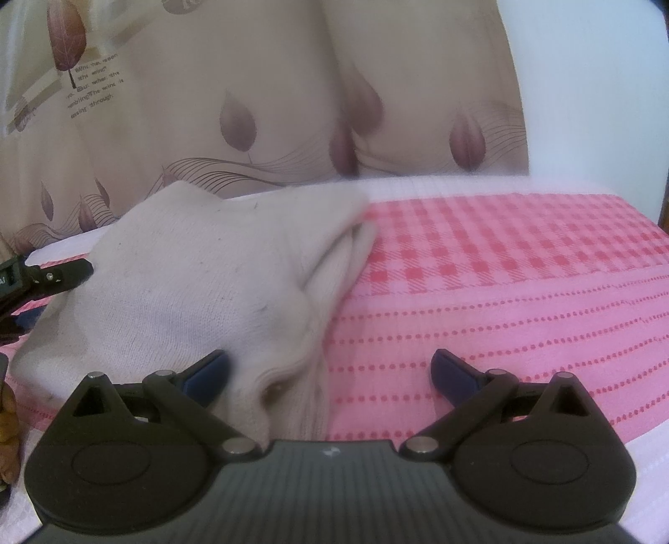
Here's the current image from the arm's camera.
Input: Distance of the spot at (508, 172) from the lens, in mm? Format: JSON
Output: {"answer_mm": 379}
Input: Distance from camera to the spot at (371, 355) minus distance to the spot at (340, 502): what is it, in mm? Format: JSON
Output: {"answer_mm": 126}
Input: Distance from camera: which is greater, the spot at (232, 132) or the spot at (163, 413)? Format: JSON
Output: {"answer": "spot at (232, 132)"}
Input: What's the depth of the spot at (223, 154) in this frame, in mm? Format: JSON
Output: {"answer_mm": 400}
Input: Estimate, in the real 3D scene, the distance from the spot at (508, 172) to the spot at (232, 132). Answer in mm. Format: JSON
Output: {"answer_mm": 392}
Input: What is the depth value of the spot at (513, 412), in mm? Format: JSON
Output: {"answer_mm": 77}
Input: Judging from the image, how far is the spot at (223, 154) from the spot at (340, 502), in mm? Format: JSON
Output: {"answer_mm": 446}
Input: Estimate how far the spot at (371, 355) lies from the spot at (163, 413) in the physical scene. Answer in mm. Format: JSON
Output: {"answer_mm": 120}
